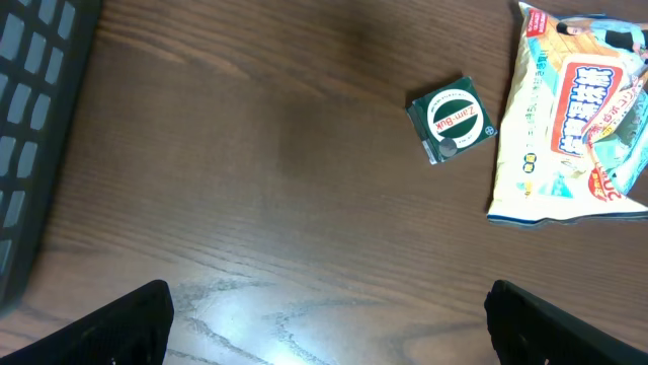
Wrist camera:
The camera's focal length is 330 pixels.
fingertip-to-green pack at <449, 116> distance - 25.7 cm
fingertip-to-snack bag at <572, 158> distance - 30.7 cm
